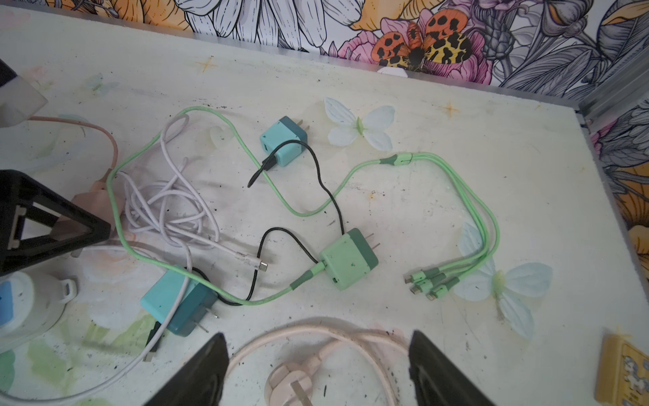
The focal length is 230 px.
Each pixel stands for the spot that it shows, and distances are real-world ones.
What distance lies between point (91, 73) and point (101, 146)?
0.442 feet

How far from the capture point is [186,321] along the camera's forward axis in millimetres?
187

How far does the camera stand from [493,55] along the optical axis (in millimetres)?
360

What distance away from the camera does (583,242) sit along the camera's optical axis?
0.27 meters

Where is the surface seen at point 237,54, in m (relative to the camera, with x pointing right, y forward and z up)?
(-0.128, 0.363, 0.238)

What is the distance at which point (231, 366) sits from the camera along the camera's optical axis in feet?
0.65

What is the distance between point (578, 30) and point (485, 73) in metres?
0.10

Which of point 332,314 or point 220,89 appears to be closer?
point 332,314

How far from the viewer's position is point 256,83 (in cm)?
34.1

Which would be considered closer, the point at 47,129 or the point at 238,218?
the point at 238,218

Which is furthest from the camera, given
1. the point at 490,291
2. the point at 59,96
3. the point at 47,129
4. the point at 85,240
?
the point at 59,96

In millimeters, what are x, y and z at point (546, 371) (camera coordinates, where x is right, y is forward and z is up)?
(217, 215, -139)

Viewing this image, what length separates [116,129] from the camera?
11.54 inches

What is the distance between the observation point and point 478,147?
1.043 feet

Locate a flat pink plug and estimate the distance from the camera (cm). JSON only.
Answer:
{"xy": [291, 386], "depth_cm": 17.5}

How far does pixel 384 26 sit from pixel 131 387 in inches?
20.10

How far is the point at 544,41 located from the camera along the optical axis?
334 millimetres

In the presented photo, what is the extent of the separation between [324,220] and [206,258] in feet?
0.43
